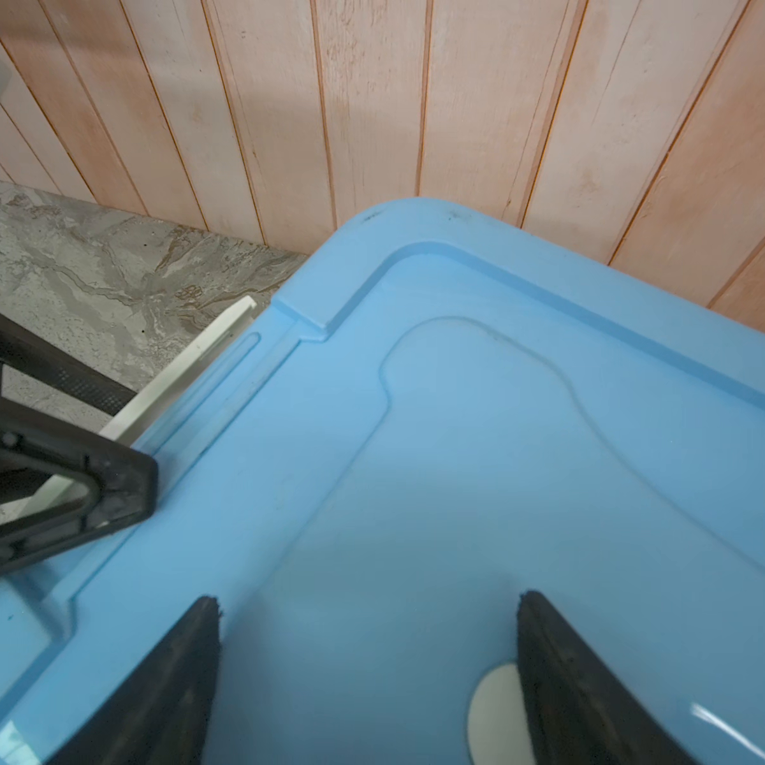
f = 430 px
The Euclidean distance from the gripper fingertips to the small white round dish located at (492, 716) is 3 centimeters.
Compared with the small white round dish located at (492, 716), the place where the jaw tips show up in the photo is higher.
